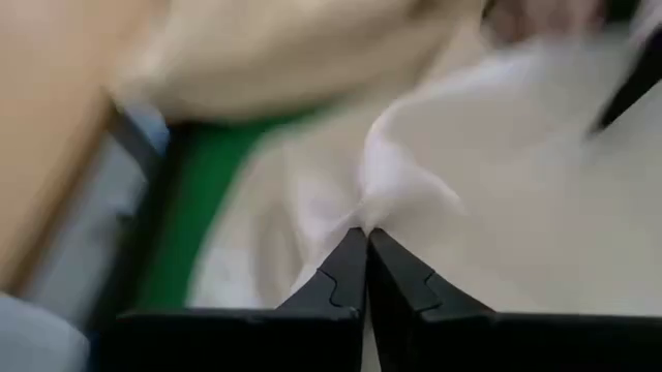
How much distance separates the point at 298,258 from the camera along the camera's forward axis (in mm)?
239

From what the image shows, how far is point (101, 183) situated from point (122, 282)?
10.6 cm

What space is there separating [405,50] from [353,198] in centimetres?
16.0

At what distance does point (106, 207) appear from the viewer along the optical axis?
0.289m

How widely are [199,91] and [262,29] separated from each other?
3.19 inches

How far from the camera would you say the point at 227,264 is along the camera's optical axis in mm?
244

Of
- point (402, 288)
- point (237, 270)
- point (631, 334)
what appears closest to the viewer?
point (631, 334)

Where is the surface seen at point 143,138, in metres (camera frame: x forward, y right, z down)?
(0.330, -0.189, -0.050)

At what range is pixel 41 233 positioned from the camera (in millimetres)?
265

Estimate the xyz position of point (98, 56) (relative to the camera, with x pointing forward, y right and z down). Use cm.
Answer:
(38.6, -27.4, -15.5)

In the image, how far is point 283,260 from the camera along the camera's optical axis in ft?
0.794

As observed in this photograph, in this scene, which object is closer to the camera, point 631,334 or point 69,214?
point 631,334

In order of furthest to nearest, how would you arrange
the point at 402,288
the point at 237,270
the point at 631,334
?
the point at 237,270 → the point at 402,288 → the point at 631,334

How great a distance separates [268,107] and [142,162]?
0.130 m

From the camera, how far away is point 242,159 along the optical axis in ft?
1.003

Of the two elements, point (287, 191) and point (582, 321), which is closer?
point (582, 321)

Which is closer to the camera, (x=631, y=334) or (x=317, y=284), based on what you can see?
(x=631, y=334)

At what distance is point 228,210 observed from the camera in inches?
10.71

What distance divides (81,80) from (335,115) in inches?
11.28

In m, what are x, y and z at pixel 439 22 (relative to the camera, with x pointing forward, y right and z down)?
(0.318, 0.100, -0.160)

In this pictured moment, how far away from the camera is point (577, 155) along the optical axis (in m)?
0.191

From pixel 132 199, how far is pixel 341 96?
0.692ft

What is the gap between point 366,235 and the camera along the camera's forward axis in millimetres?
103
